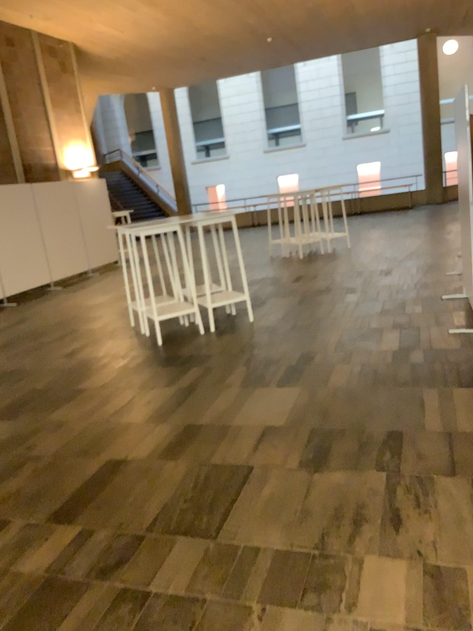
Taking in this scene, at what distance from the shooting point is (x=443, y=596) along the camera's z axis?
5.90 ft

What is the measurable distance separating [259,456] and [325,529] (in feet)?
2.45

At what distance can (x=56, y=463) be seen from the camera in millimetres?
3125

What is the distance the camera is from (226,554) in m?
2.14

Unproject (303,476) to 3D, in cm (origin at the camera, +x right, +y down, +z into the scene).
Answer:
(34, 83, 264)

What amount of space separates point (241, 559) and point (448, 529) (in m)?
0.84

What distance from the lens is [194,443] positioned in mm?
3141

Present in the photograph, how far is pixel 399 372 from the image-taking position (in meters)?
3.78

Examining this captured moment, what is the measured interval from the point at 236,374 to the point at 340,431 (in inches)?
51.7

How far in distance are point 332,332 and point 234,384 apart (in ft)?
4.26

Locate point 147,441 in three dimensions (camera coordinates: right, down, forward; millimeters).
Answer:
(-538, 814, 3252)

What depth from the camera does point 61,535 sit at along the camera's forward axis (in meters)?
2.44

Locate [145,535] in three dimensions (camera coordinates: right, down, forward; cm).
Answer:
(-40, 100, 234)

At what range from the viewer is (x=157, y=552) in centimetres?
221

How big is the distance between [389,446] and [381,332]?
197 centimetres

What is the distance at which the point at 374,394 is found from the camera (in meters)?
3.48

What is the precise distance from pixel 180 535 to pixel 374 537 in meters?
0.82

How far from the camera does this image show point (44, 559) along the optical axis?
2.27m
